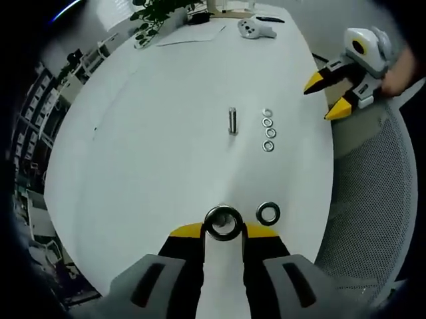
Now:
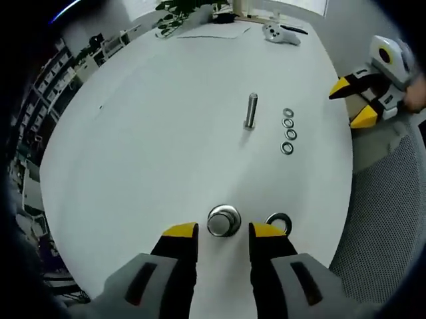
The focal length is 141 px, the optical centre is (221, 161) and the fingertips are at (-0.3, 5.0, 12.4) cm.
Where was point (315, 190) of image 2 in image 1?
[298, 179]
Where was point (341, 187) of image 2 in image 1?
[323, 174]
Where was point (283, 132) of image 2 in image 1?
[264, 132]
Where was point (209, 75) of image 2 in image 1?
[191, 84]
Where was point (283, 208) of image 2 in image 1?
[271, 199]
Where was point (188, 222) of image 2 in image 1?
[195, 222]
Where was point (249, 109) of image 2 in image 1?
[231, 120]
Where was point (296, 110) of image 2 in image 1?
[274, 109]
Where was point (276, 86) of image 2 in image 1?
[254, 87]
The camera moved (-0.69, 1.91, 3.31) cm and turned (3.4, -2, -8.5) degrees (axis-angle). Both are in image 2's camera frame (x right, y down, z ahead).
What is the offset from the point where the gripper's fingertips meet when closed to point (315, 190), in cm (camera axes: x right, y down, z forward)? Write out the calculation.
Match in image 1: (298, 179)
Lens distortion: too large to triangulate
Depth by eye ~ 15.7 cm
Right of the camera ~ 12.7 cm
Down from the camera ~ 3.9 cm
Offset = (right, down, depth) - fingertips = (12.7, 3.9, 15.7) - (-0.3, 5.0, 12.4) = (13.0, -1.1, 3.3) cm
Is that point where the fingertips would close? no
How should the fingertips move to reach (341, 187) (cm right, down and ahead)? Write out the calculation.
Match in image 1: (323, 174)
Lens distortion: too large to triangulate
Depth by eye ~ 15.3 cm
Right of the camera ~ 18.1 cm
Down from the camera ~ 4.0 cm
Offset = (right, down, depth) - fingertips = (18.1, 4.0, 15.3) - (-0.3, 5.0, 12.4) = (18.4, -1.0, 2.9) cm
Is that point where the fingertips would close? no
